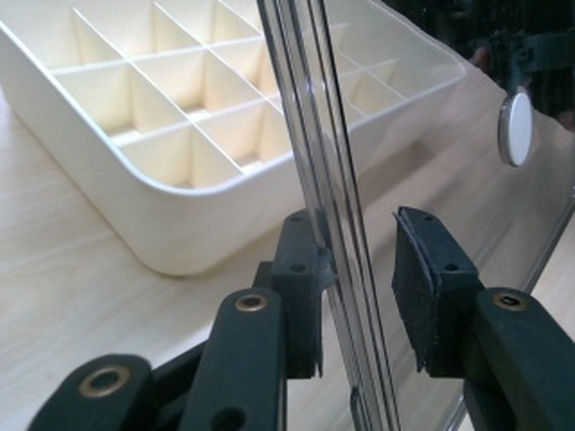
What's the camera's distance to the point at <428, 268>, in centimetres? approx. 7.8 cm
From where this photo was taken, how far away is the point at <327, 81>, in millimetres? approx. 75 mm
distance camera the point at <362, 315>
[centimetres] approx. 8.8 cm
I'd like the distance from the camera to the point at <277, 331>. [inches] approx. 2.5 in
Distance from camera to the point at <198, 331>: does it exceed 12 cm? yep
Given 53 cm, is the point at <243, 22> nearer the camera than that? yep
